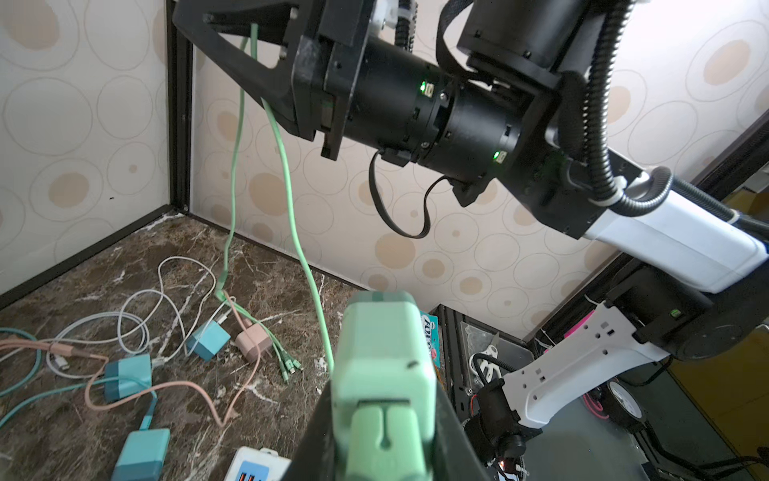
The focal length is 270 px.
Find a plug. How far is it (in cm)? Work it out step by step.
Position in the image: (142, 455)
Edge pixels: (121, 450), (163, 460)
Size in pixels = sqrt((163 - 121)**2 + (460 - 450)**2) = 43 px
Real size ~ 4.6 cm
Depth = focal length * real size / size in pixels = 270 * 4.6 / 43 = 28.9 cm
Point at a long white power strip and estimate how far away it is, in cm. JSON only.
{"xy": [254, 465], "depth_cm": 33.1}
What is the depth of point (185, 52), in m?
0.509
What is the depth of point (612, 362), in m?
0.316
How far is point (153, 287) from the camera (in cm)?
47.4
